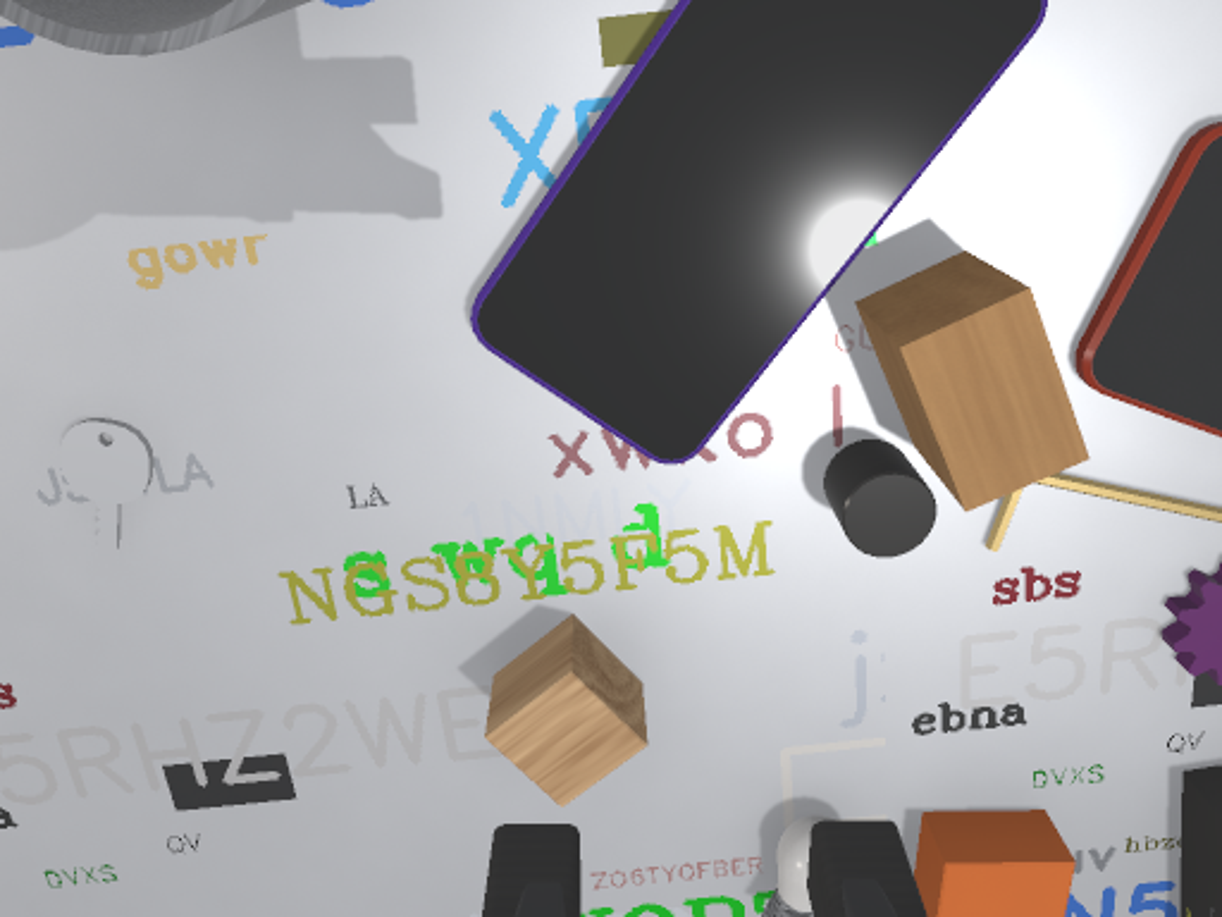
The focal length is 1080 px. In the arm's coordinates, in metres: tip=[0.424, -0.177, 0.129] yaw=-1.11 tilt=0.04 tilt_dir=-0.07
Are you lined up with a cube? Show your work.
Cube: pixel (566, 712)
Where the gripper would land: (628, 351)
Error right in the image: about -0.019 m
Error up in the image: about -0.098 m
Image right, in the arm's axes = (cos(yaw), sin(yaw)) = (cos(-1.11), sin(-1.11)) = (0.445, -0.896)
Image up, in the arm's axes = (-sin(yaw), cos(yaw)) = (0.896, 0.445)
Move = error right * image right + error up * image up = -0.019 * (0.445, -0.896) + (-0.098) * (0.896, 0.445) = (-0.096, -0.027) m
New position = tip + move = (0.424, -0.177) + (-0.096, -0.027) = (0.328, -0.204) m
Distance to move = sqrt((-0.096)^2 + (-0.027)^2) = 0.100 m
Lined up (within 0.02 m)? 0.100 >= 0.02, so no
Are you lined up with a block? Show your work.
Block: pixel (974, 378)
Where the gripper would land: (628, 351)
Error right in the image: about 0.080 m
Error up in the image: about 0.002 m
Image right, in the arm's axes = (cos(yaw), sin(yaw)) = (cos(-1.11), sin(-1.11)) = (0.445, -0.896)
Image up, in the arm's axes = (-sin(yaw), cos(yaw)) = (0.896, 0.445)
Move = error right * image right + error up * image up = 0.080 * (0.445, -0.896) + 0.002 * (0.896, 0.445) = (0.037, -0.071) m
New position = tip + move = (0.424, -0.177) + (0.037, -0.071) = (0.461, -0.248) m
Distance to move = sqrt(0.037^2 + (-0.071)^2) = 0.080 m
Lined up (within 0.02 m)? 0.080 >= 0.02, so no
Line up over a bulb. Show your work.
Bulb: pixel (793, 870)
Where the gripper would land: (628, 351)
Error right in the image: about 0.051 m
Error up in the image: about -0.166 m
Image right, in the arm's axes = (cos(yaw), sin(yaw)) = (cos(-1.11), sin(-1.11)) = (0.445, -0.896)
Image up, in the arm's axes = (-sin(yaw), cos(yaw)) = (0.896, 0.445)
Move = error right * image right + error up * image up = 0.051 * (0.445, -0.896) + (-0.166) * (0.896, 0.445) = (-0.126, -0.120) m
New position = tip + move = (0.424, -0.177) + (-0.126, -0.120) = (0.298, -0.297) m
Distance to move = sqrt((-0.126)^2 + (-0.120)^2) = 0.174 m
Lined up to begin with (within 0.02 m)? 0.174 >= 0.02, so no
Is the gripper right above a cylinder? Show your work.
Cylinder: pixel (879, 497)
Where the gripper would land: (628, 351)
Error right in the image: about 0.066 m
Error up in the image: about -0.037 m
Image right, in the arm's axes = (cos(yaw), sin(yaw)) = (cos(-1.11), sin(-1.11)) = (0.445, -0.896)
Image up, in the arm's axes = (-sin(yaw), cos(yaw)) = (0.896, 0.445)
Move = error right * image right + error up * image up = 0.066 * (0.445, -0.896) + (-0.037) * (0.896, 0.445) = (-0.004, -0.076) m
New position = tip + move = (0.424, -0.177) + (-0.004, -0.076) = (0.420, -0.253) m
Distance to move = sqrt((-0.004)^2 + (-0.076)^2) = 0.076 m
Lined up (within 0.02 m)? 0.076 >= 0.02, so no
